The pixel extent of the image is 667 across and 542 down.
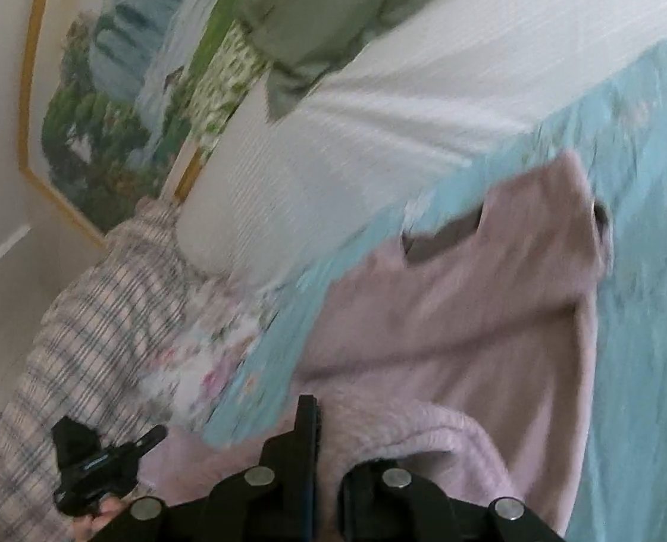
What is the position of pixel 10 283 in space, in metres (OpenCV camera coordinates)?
(-2.412, -0.005, 1.948)

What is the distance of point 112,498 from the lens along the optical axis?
261mm

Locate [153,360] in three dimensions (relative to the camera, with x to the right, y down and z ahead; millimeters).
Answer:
(-459, 219, 833)

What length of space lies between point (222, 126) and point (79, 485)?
0.74 metres

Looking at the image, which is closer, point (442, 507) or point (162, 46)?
point (442, 507)

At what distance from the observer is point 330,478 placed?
0.07m

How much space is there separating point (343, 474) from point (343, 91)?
618mm

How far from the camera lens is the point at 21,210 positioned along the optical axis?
1.73 meters

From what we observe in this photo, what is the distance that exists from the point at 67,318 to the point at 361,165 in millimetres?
780

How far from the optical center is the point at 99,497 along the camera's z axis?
251 mm

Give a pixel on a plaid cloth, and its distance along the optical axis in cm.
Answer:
(88, 336), 72.8 cm

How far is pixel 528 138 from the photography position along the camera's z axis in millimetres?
502

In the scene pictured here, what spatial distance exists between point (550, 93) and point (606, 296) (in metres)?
0.40

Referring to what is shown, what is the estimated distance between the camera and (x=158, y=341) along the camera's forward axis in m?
0.86

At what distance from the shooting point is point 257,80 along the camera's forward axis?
65.0cm

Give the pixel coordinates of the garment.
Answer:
[446, 325]

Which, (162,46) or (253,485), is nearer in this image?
(253,485)

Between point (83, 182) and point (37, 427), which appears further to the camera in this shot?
point (83, 182)

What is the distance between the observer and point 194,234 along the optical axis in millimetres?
951
